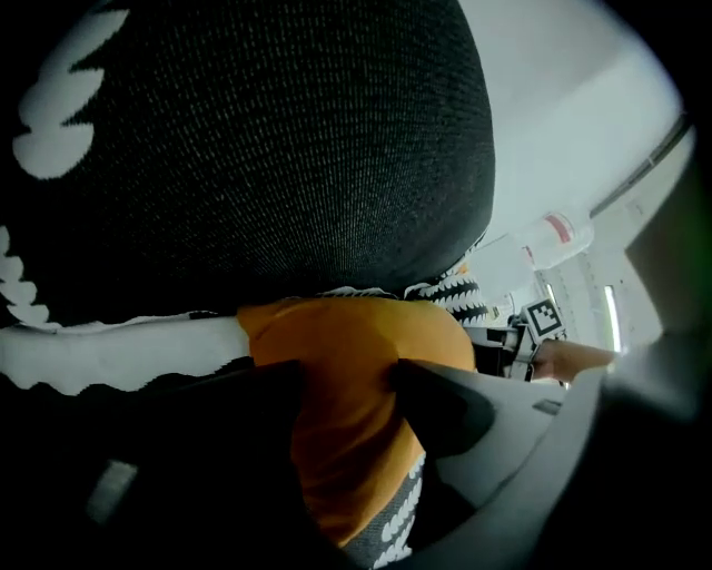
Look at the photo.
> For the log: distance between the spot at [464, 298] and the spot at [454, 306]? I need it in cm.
roughly 3.9 cm
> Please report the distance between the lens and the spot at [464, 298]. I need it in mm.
roughly 389 mm
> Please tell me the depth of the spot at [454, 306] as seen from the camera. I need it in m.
roughly 0.383 m
